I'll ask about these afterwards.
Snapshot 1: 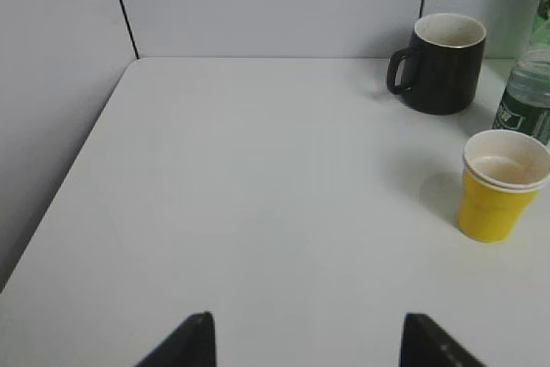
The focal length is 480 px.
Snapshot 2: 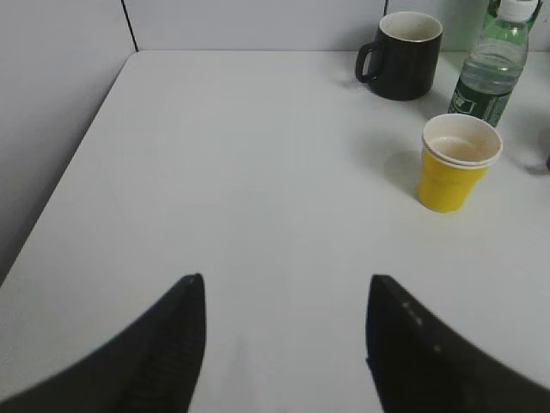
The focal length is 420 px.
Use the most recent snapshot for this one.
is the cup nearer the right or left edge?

Right

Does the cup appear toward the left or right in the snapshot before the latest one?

Right

